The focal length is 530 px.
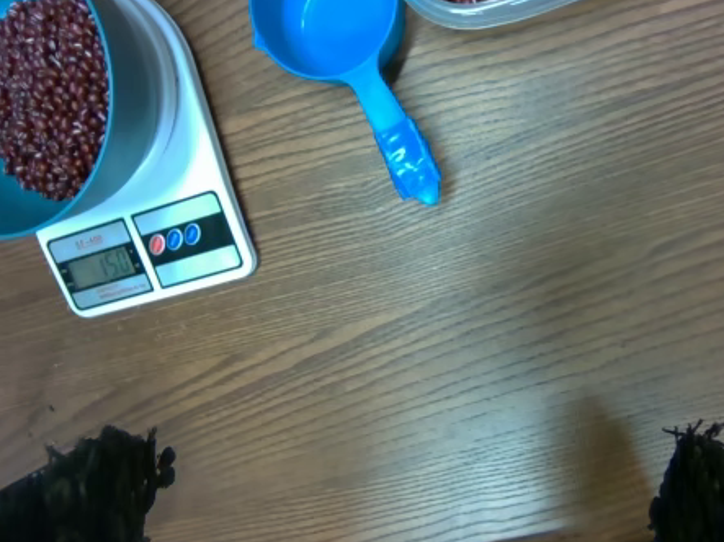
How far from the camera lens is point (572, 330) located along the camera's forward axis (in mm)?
337

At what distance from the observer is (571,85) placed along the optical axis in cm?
31.3

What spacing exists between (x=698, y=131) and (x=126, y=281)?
1.290 feet

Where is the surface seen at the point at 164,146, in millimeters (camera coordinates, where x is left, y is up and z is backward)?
(127, 81, -355)

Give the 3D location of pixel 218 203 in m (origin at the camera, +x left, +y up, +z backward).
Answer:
(0.095, 0.045, -0.364)

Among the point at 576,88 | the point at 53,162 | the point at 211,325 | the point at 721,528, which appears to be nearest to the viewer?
the point at 721,528

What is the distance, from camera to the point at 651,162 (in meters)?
0.308

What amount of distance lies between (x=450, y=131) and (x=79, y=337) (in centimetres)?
32.5

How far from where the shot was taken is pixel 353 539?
0.404 m

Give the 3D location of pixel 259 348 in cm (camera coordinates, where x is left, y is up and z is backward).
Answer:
(7.4, -5.7, -39.7)

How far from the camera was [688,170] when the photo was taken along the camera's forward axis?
11.93 inches

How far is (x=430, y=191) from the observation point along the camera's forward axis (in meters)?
0.303

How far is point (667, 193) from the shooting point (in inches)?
12.13

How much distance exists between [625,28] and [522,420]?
25.8 centimetres

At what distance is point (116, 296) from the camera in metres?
0.402

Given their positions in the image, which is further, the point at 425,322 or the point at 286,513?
the point at 286,513

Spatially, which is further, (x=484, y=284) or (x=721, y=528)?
(x=484, y=284)

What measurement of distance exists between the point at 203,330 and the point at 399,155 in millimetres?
206

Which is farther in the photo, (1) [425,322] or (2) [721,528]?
(1) [425,322]

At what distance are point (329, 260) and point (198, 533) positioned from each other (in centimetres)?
25.2

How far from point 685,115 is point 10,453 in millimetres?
572

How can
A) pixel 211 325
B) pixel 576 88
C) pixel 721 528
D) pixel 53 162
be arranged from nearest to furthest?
1. pixel 721 528
2. pixel 576 88
3. pixel 53 162
4. pixel 211 325

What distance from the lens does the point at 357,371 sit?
1.248ft
